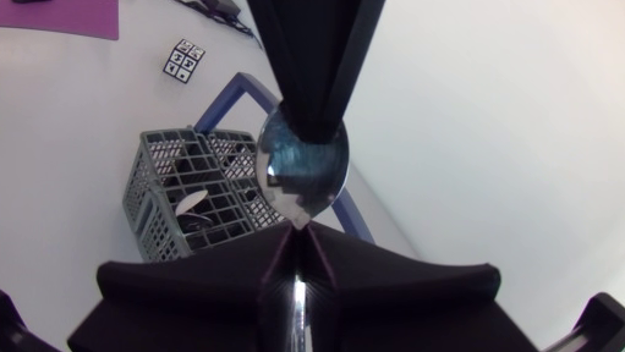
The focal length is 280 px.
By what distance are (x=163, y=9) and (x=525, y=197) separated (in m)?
1.134

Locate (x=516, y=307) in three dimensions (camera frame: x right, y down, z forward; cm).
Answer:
(58.9, 39.5, 57.6)

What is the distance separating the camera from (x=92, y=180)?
0.871 ft

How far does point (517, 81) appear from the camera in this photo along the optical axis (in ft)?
1.721

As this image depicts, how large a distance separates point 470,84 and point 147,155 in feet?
2.298

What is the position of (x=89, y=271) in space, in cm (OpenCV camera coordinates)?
(-22.8, 10.7, 20.8)

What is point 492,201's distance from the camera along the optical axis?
0.608 metres

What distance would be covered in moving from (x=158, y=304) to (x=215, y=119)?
0.817 feet

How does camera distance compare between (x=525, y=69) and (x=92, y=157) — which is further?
(x=525, y=69)

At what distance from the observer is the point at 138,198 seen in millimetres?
245

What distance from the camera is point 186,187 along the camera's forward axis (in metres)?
0.229

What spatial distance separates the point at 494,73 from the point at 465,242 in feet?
1.463

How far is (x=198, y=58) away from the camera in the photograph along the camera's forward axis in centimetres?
48.6

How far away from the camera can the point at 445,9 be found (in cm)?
58.7

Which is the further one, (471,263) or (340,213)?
(471,263)

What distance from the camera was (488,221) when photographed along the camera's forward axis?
61.7 cm

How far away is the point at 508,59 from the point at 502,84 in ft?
0.235

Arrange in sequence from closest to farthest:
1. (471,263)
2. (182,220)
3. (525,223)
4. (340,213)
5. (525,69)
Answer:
(340,213) < (182,220) < (525,69) < (525,223) < (471,263)

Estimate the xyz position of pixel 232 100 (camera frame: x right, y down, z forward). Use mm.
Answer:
(-75, -71, 250)

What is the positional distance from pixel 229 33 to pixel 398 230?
820mm

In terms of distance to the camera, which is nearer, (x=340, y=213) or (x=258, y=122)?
(x=340, y=213)

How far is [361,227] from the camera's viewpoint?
19.0cm

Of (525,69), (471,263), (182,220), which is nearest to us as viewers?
(182,220)
